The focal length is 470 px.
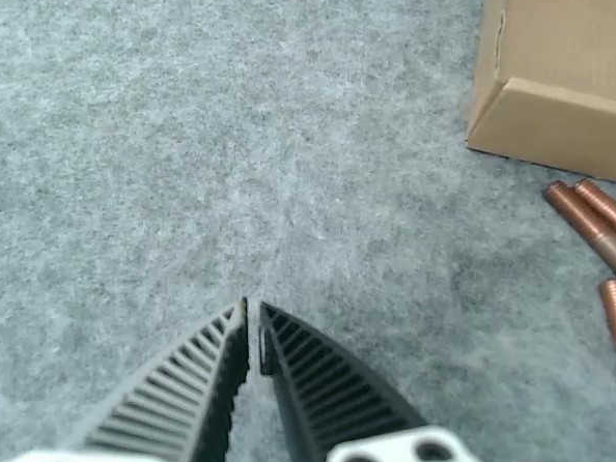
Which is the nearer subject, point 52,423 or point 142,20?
point 52,423

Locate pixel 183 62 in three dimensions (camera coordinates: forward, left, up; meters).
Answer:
(0.231, 0.061, 0.083)

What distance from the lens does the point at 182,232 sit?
0.20 m

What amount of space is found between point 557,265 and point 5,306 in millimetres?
218

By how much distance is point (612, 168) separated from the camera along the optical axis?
0.20 m

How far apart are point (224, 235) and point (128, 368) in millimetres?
62

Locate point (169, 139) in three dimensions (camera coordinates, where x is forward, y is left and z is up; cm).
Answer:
(21.4, 6.3, 4.2)

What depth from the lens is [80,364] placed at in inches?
6.85

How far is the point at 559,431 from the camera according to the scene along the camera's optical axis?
16.3cm

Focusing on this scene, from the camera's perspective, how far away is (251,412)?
0.17 meters

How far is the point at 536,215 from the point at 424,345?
7.4 centimetres

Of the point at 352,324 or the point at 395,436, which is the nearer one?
the point at 395,436

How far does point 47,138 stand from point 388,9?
0.584 feet

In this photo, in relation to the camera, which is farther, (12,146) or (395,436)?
(12,146)

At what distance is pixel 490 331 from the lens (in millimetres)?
177

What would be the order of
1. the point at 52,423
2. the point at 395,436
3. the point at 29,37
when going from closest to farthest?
the point at 395,436 < the point at 52,423 < the point at 29,37

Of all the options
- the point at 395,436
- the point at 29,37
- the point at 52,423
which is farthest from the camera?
the point at 29,37

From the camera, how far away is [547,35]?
23.8cm

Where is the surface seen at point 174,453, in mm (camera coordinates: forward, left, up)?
(78, 22, -37)

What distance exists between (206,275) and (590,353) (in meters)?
0.15

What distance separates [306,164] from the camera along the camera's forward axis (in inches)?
8.21

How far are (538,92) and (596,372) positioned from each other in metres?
0.10

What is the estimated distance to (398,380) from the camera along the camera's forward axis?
169mm
